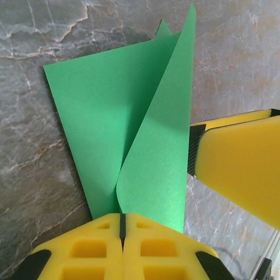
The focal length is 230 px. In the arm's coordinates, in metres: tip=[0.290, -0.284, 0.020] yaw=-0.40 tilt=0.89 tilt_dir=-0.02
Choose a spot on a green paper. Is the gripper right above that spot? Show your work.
Green paper: pixel (128, 129)
Where the gripper would land: (106, 218)
Gap right in the picture: about 0.010 m
Gap up in the picture: about 0.039 m
Picture right, in the arm's axes = (cos(yaw), sin(yaw)) = (cos(-0.40), sin(-0.40)) = (0.921, -0.389)
Picture up, in the arm's axes = (-sin(yaw), cos(yaw)) = (0.389, 0.921)
Move = gap right * picture right + gap up * picture up = 0.010 * (0.921, -0.389) + 0.039 * (0.389, 0.921) = (0.024, 0.032) m
New position = tip + move = (0.290, -0.284) + (0.024, 0.032) = (0.314, -0.252) m
Length of the move = sqrt(0.024^2 + 0.032^2) = 0.040 m
Lined up (within 0.02 m)? 0.040 >= 0.02, so no
